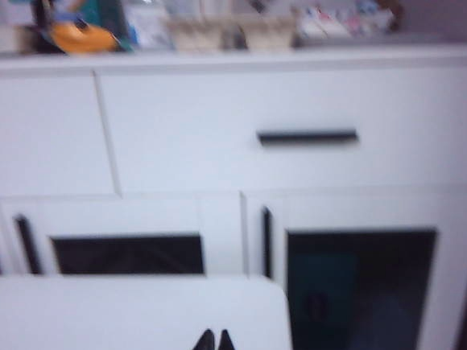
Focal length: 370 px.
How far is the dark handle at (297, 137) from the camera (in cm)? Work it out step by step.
Actual size ≈ 14.7 cm
Opposite edges: (259, 139), (357, 135)
Size in the image = √((357 − 259)² + (139 − 135)²) = 98 px
Distance = focal length × actual size ÷ size in the image = 370 × 14.7 ÷ 98 = 55.5 cm
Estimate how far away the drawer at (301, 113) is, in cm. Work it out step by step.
Actual size ≈ 17.8 cm
Opposite edges: (300, 70), (303, 187)
Size in the image = √((303 − 300)² + (187 − 70)²) = 117 px
Distance = focal length × actual size ÷ size in the image = 370 × 17.8 ÷ 117 = 56.3 cm
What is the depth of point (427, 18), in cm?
74.2
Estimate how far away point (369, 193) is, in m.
0.588
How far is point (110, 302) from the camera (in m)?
0.528
